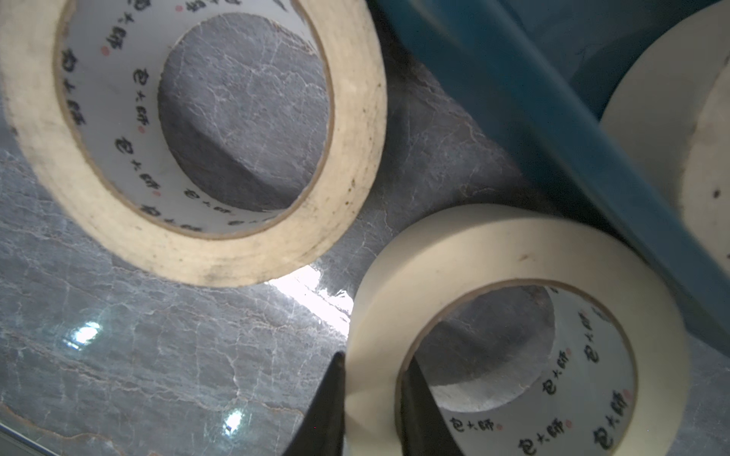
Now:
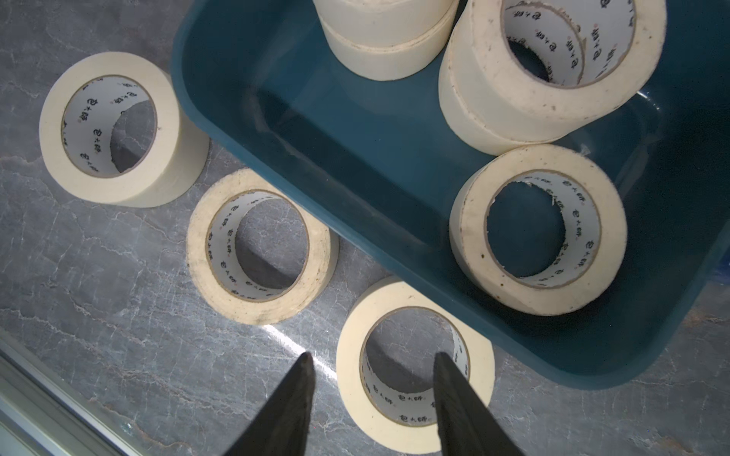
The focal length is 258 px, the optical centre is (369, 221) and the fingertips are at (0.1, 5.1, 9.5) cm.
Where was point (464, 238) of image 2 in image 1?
[692, 150]
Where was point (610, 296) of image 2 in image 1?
out of view
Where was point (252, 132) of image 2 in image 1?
out of view
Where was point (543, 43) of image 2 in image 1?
out of view
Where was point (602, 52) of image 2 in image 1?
out of view
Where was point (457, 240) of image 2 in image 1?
[671, 154]
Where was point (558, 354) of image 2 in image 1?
out of view
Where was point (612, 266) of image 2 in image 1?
out of view
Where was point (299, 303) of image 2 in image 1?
[303, 250]
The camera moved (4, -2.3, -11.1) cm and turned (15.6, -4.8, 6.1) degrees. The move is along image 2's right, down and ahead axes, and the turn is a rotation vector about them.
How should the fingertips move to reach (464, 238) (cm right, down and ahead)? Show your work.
Match in image 1: (692, 150)
Lens distortion: small
Corrected for the turn = (692, 150) rotated by (-15.6, 4.8, -6.1) degrees = (725, 182)
Parallax in x = 725 − 464 = 261 px
Pixels from centre = 725 − 369 = 356 px
Depth = (focal length × move right − pixels from centre × move ahead) ÷ parallax = (258 × 4 − 356 × (-11.1)) ÷ 261 = (1032 − (-3951.6)) ÷ 261 = 4983.6 ÷ 261 = 19.1 cm
Right of the camera = (x − centre x) × depth ÷ focal length = (464 − 369) × 19.1 ÷ 258 = 7.0 cm
Down from the camera = (y − centre y) × depth ÷ focal length = (238 − 221) × 19.1 ÷ 258 = 1.3 cm
Offset = (right, down, depth) − fingertips = (7.0, 1.3, 19.1) − (0.1, 5.1, 9.5) = (6.9, -3.8, 9.6) cm
Would the fingertips close on that exact spot? no
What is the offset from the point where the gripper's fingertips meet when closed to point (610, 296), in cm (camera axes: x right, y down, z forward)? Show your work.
Match in image 1: out of view, so can't triangulate
Estimated depth ≈ 18.6 cm
Right of the camera ≈ 17.4 cm
Down from the camera ≈ 5.1 cm
Offset = (right, down, depth) − fingertips = (17.4, 5.1, 18.6) − (0.1, 5.1, 9.5) = (17.3, 0.0, 9.1) cm
Would the fingertips close on that exact spot? no
